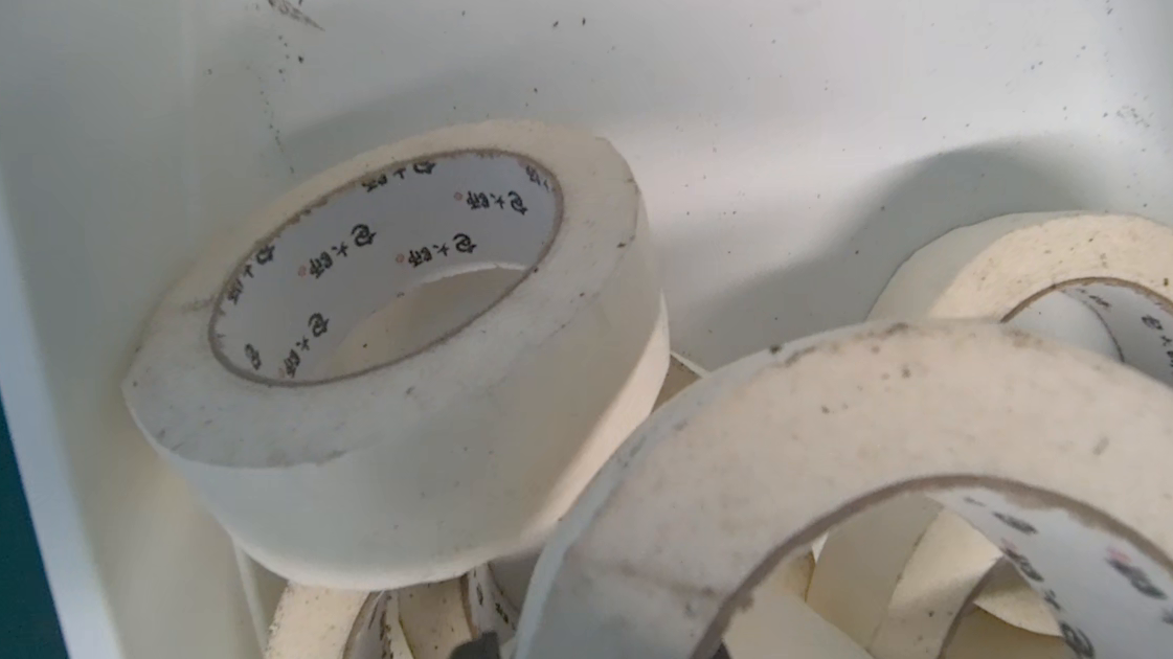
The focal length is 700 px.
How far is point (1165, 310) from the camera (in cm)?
20.1
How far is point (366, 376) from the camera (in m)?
0.130
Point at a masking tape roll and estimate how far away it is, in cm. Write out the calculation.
Position in the image: (331, 457)
Opposite edges: (167, 458), (656, 270)
Size in the image = √((656 - 167)² + (458 - 270)²) = 524 px
Real size ≈ 9.9 cm
Distance = focal length × real size / size in the image = 700 × 9.9 / 524 = 13.2 cm
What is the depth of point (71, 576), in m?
0.135
